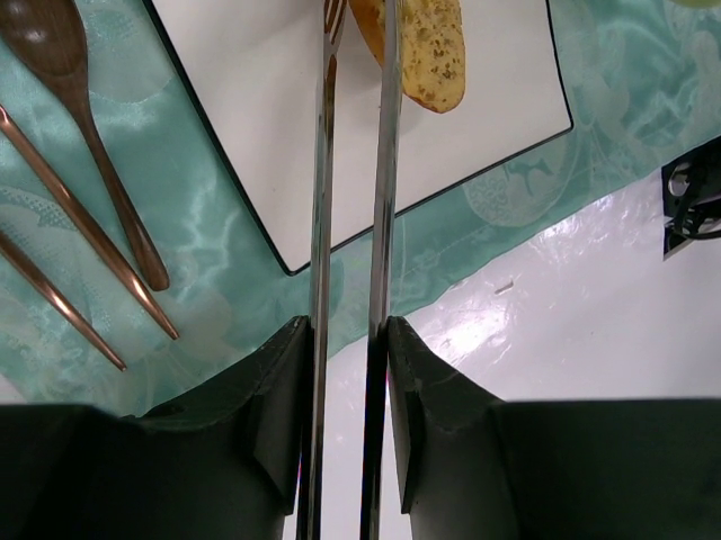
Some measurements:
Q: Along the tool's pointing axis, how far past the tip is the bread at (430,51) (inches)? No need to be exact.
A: Roughly 5 in ahead of the tips.
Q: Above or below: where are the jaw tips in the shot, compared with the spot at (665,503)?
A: The jaw tips appear above the spot at (665,503) in the shot.
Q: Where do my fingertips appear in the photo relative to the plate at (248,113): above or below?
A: The fingertips appear below the plate at (248,113) in the photo.
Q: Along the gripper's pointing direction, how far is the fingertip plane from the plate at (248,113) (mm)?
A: 124 mm in the pointing direction.
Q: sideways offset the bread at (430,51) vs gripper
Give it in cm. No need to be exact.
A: Probably 4 cm right.
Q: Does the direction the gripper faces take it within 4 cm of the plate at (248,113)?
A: No.
